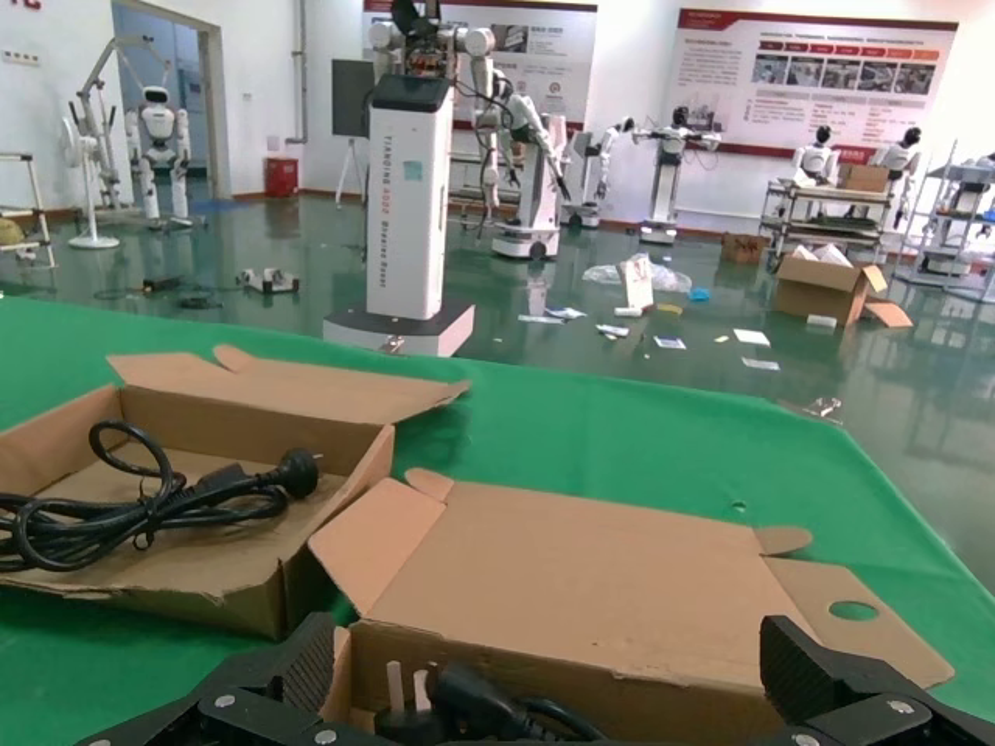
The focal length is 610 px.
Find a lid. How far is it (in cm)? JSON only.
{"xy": [327, 392], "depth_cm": 58.7}
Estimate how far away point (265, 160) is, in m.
6.618
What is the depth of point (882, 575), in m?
0.446
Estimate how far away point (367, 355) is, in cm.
75.5
